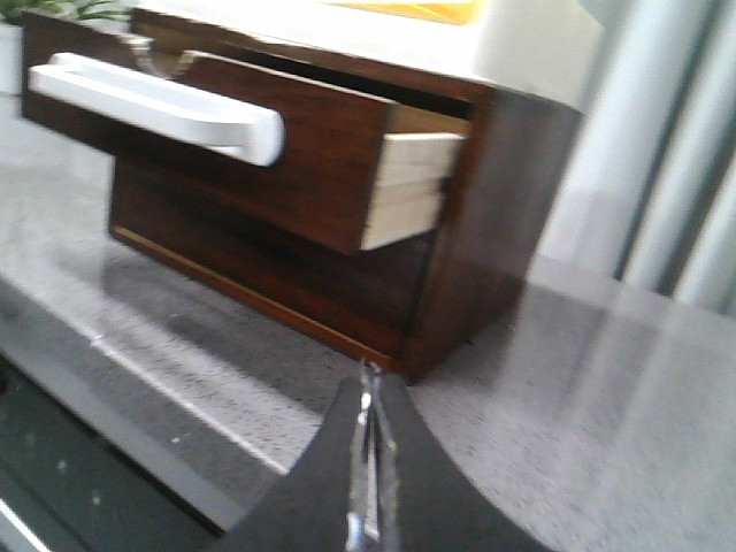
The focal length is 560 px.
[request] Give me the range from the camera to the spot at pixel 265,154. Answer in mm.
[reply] Maybe 299 millimeters.
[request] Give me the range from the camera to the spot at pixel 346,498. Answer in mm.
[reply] Maybe 71 millimeters.
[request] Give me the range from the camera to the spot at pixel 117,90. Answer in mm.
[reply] Maybe 316 millimeters.
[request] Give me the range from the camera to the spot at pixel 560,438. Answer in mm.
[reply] Maybe 378 millimeters.
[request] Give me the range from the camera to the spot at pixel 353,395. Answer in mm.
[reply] Maybe 101 millimeters.
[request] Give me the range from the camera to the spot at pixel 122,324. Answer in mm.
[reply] Maybe 407 millimeters.
